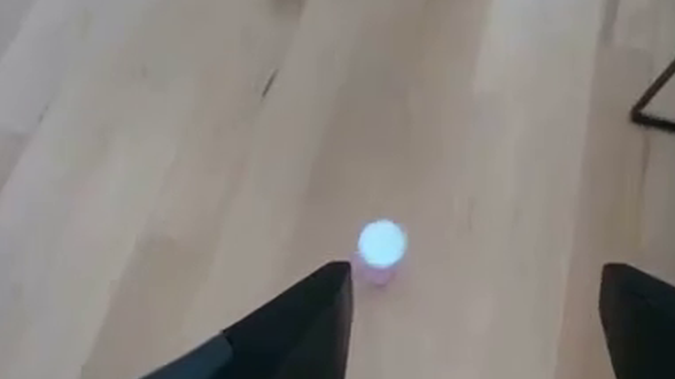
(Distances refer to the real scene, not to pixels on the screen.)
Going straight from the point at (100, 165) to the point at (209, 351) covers 0.37 m.
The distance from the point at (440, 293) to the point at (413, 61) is 0.18 m.
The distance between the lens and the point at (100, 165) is 0.41 m.
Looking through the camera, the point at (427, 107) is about 0.43 m away.
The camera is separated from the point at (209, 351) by 0.07 m.
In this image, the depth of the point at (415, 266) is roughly 0.38 m.
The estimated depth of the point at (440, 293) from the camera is 0.37 m.
